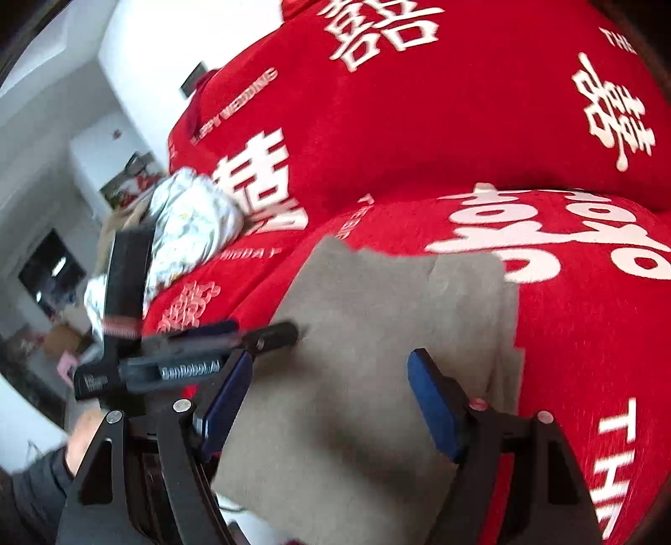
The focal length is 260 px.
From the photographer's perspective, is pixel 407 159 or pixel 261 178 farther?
pixel 261 178

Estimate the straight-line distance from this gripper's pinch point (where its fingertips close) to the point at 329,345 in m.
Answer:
0.05

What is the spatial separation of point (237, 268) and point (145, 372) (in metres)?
0.47

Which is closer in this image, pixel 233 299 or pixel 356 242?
pixel 356 242

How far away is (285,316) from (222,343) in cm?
9.0

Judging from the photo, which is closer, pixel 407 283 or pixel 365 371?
pixel 365 371

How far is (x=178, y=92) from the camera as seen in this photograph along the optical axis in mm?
882

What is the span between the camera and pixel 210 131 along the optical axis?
2.206ft

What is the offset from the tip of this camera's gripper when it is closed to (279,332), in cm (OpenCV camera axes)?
(-3.5, -0.5, 4.3)

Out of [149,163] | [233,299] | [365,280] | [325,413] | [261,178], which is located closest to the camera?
[325,413]

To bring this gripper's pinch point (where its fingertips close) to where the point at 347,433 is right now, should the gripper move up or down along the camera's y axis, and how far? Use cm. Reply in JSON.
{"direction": "down", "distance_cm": 4.7}

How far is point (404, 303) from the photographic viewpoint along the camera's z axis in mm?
189

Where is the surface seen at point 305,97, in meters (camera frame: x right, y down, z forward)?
(-0.053, -0.433, 0.476)

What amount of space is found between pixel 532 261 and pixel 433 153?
261 mm

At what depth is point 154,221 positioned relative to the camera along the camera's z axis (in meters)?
0.73

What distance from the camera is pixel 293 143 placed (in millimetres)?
555

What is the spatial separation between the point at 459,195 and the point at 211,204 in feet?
2.08

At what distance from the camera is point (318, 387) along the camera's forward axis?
157 millimetres

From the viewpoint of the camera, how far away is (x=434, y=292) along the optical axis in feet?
0.61

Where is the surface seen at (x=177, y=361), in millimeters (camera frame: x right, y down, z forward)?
(-80, 40, 115)

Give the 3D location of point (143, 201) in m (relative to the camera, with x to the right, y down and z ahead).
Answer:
(-0.673, -0.307, 0.723)

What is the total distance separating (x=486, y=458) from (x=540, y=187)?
1.545 feet

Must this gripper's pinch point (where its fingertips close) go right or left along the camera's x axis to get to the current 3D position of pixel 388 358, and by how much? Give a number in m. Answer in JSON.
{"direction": "right", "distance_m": 0.037}

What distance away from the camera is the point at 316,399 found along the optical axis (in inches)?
5.96

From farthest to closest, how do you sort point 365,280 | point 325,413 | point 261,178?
1. point 261,178
2. point 365,280
3. point 325,413

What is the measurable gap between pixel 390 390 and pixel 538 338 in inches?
5.09

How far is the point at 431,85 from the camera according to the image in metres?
0.31
